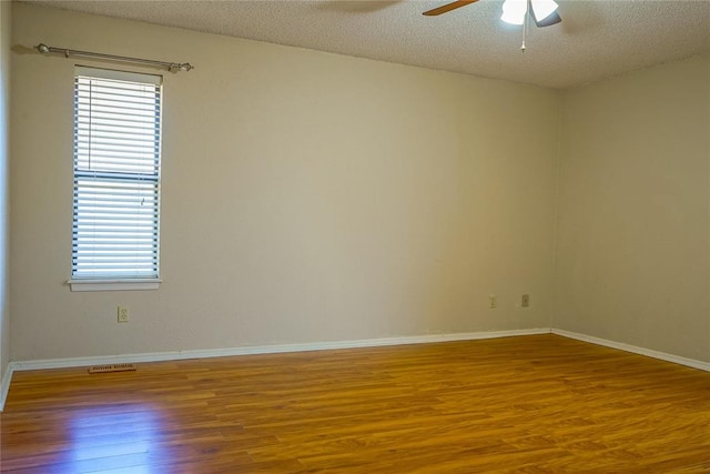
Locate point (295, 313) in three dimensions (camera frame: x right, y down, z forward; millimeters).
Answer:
(-482, 621, 4773)

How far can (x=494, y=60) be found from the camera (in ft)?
16.2

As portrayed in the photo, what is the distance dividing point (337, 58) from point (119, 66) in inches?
67.1

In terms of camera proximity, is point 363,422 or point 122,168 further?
point 122,168

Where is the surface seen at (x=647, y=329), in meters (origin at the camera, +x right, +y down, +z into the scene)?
(2.47, 0.78, 4.97)

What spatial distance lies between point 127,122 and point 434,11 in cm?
231

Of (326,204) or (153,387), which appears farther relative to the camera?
(326,204)

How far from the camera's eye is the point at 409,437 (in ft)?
9.32

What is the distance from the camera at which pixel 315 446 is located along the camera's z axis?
2689 mm

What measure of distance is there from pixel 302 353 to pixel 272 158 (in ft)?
5.15

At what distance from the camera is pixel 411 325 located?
17.2 ft

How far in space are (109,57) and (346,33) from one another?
5.52ft

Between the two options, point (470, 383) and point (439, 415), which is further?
point (470, 383)

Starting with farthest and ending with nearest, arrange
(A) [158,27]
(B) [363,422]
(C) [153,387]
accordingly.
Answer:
(A) [158,27] → (C) [153,387] → (B) [363,422]

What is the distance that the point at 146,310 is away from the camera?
14.0 feet

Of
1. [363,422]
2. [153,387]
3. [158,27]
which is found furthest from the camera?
[158,27]

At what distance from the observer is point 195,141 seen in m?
4.39

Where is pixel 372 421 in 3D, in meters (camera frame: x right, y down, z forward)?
(0.09, 0.96, 3.07)

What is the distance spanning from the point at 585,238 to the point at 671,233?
2.94ft

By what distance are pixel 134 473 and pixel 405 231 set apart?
329 cm

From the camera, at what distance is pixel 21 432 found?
2781 millimetres

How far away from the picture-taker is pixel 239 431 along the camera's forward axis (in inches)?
113

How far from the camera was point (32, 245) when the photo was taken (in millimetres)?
3951
